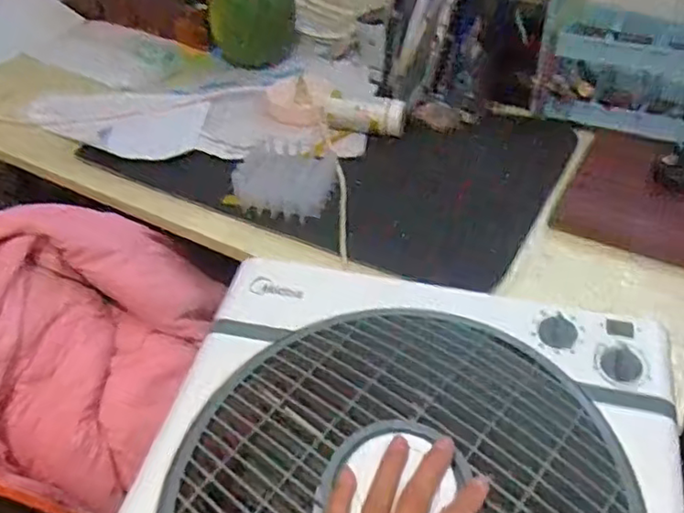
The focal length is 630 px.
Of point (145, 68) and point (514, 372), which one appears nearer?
point (514, 372)

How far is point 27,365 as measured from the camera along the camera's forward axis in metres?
0.595

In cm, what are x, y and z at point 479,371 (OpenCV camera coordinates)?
(10.7, 8.9, 48.2)

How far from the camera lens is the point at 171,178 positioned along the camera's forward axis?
852 mm

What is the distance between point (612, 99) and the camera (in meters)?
0.880

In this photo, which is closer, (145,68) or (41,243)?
(41,243)

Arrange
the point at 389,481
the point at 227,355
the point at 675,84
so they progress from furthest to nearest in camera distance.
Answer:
the point at 675,84
the point at 227,355
the point at 389,481

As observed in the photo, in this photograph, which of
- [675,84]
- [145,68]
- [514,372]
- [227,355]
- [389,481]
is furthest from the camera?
[145,68]

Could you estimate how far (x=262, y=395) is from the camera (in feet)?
1.624

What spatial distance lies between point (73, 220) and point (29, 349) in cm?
13.3

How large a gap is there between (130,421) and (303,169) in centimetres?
34.7

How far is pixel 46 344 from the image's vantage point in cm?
60.7

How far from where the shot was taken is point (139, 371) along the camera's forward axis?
0.639m

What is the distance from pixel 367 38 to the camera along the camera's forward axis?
104.2cm

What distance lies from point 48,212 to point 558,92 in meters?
0.682

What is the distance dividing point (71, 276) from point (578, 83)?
706 mm

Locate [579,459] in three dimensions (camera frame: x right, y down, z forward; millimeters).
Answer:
(168, 144, 437)

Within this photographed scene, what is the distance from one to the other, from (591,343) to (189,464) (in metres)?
0.334

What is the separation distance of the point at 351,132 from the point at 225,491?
0.559 m

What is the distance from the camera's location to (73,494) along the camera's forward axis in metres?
0.578

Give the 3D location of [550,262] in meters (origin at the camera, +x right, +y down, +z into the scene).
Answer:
(0.228, 0.006, 0.674)

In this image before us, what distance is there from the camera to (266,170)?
30.14 inches

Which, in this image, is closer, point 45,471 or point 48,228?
point 45,471
